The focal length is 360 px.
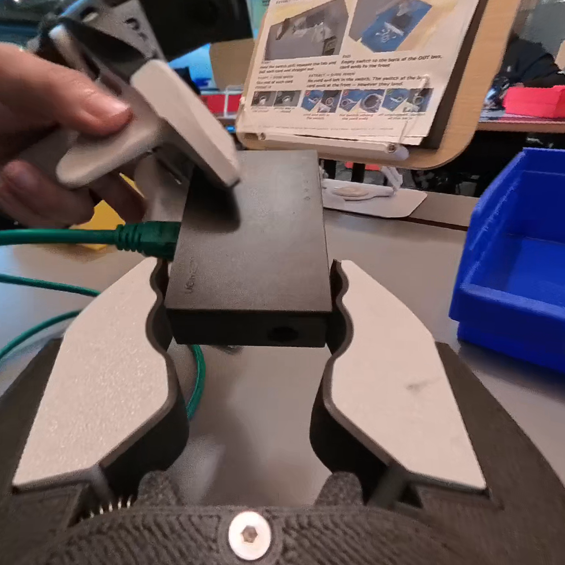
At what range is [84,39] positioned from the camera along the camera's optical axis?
141 mm

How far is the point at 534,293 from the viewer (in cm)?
35.2

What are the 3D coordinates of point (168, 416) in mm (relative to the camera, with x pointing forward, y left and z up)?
(69, 23, -27)

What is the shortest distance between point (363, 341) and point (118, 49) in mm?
141

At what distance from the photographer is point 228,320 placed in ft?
0.36

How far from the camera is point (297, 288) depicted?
0.373ft

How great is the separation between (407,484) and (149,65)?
150 millimetres

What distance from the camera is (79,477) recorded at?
0.189 feet

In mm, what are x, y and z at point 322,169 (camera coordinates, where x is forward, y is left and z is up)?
(2006, -205, 618)

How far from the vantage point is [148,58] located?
0.13 m

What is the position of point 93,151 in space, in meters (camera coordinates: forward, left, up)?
(0.134, 0.074, 0.051)

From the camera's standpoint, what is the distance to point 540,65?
5.862ft

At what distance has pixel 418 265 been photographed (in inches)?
15.92

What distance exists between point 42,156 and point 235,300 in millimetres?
136

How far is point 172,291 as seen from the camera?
0.11m
